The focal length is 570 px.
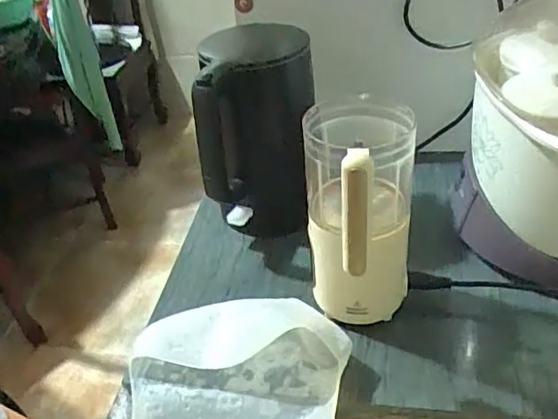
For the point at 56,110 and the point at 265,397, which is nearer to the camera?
the point at 265,397

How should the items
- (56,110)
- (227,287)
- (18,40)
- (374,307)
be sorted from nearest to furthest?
(374,307), (227,287), (18,40), (56,110)

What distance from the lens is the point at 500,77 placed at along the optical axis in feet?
2.181

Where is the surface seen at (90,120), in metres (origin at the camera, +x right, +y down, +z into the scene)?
(-0.758, -0.356, 2.284)

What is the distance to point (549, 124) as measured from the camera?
554mm

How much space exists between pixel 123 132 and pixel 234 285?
168.0 cm

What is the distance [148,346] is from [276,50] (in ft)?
1.307

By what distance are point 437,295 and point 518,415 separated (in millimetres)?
151

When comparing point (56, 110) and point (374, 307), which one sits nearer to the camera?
point (374, 307)

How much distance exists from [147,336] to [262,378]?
0.131 metres

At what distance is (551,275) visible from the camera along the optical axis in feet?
2.058

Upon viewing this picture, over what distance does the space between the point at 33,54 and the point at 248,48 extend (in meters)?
1.656

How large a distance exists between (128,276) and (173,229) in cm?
24.7

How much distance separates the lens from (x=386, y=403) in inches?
23.16

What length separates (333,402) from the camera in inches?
21.94

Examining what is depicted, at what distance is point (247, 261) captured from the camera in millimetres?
767

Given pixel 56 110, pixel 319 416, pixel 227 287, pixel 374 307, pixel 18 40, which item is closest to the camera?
pixel 319 416

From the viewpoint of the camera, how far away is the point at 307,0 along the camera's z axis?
2.730 ft

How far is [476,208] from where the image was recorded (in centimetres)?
69.5

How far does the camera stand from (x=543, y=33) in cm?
67.2

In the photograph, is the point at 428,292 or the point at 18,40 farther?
the point at 18,40

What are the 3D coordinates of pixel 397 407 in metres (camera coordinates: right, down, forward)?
(0.122, 0.204, 0.585)

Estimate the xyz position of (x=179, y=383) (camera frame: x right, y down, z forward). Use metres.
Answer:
(-0.105, 0.184, 0.603)
